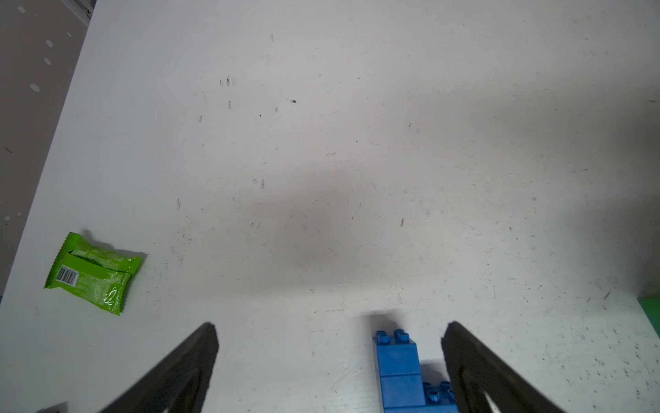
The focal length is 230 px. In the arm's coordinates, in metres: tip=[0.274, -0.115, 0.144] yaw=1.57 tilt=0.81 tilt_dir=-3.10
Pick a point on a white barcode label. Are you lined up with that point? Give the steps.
White barcode label: pixel (67, 276)
Spot straight below the gripper: (334, 309)
Offset right in the picture ≈ -0.267 m
Offset up in the picture ≈ 0.028 m
Picture right, in the arm's axes = (cos(yaw), sin(yaw)) = (cos(1.57), sin(1.57)) = (0.001, 1.000)
Picture up, in the arm's axes = (-sin(yaw), cos(yaw)) = (-1.000, 0.001)
Move = offset right × picture right + offset up × picture up = -0.267 × (0.001, 1.000) + 0.028 × (-1.000, 0.001) = (-0.028, -0.267) m
New position = tip + move = (0.274, -0.115) + (-0.028, -0.267) = (0.246, -0.382) m
Distance to move = √((-0.028)² + (-0.267)²) = 0.268 m
Lined up (within 0.02 m)? 0.268 ≥ 0.02, so no
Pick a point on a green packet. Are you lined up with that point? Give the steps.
Green packet: pixel (92, 273)
Spot straight below the gripper: (334, 309)
Offset right in the picture ≈ -0.241 m
Offset up in the picture ≈ 0.031 m
Picture right, in the arm's axes = (cos(yaw), sin(yaw)) = (cos(1.57), sin(1.57)) = (0.001, 1.000)
Picture up, in the arm's axes = (-sin(yaw), cos(yaw)) = (-1.000, 0.001)
Move = offset right × picture right + offset up × picture up = -0.241 × (0.001, 1.000) + 0.031 × (-1.000, 0.001) = (-0.031, -0.241) m
New position = tip + move = (0.274, -0.115) + (-0.031, -0.241) = (0.243, -0.356) m
Distance to move = √((-0.031)² + (-0.241)²) = 0.243 m
Lined up (within 0.02 m)? 0.243 ≥ 0.02, so no
